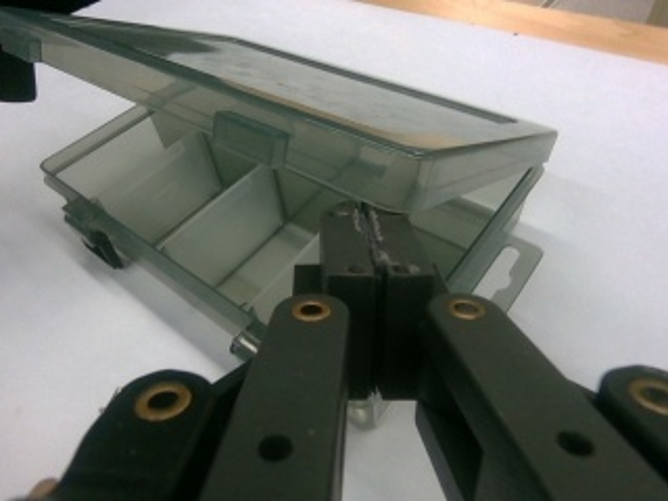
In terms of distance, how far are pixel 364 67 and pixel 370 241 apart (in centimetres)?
26.6

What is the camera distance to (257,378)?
58 mm

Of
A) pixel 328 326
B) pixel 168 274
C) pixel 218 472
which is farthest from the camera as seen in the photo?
pixel 168 274

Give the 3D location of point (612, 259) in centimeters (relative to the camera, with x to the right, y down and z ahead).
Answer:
(12.2, 0.4, 20.0)

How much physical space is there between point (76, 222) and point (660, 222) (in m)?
0.267

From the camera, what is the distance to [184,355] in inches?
7.36

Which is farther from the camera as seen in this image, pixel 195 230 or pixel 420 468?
pixel 195 230

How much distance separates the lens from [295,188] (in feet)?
0.680

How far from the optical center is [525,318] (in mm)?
186

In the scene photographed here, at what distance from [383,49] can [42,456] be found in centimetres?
32.2

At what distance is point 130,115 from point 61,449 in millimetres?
164

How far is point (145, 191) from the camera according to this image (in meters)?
0.213

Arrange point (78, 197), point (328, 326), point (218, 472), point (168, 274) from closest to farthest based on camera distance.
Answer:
point (218, 472) < point (328, 326) < point (168, 274) < point (78, 197)

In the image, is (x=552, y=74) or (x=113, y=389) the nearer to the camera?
(x=113, y=389)

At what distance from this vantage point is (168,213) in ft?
0.756

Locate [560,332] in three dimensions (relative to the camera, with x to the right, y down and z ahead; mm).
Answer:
(89, 33, 180)

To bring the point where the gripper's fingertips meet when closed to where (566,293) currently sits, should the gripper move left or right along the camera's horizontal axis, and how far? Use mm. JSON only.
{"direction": "right", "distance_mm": 91}

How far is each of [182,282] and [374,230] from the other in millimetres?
99

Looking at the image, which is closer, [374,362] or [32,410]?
[374,362]

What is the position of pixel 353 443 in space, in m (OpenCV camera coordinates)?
(0.007, 0.067, 0.158)

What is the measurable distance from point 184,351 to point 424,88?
0.223m

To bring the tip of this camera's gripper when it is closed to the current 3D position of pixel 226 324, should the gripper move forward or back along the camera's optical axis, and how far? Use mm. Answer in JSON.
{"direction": "forward", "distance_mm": 70}

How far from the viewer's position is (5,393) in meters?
0.183

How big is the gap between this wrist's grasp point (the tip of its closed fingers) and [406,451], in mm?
78

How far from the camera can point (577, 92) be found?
28.2 centimetres

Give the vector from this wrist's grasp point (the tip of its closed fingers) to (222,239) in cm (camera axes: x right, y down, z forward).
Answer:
(-5.6, -1.2, 8.6)

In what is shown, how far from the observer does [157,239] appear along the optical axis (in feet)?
0.763
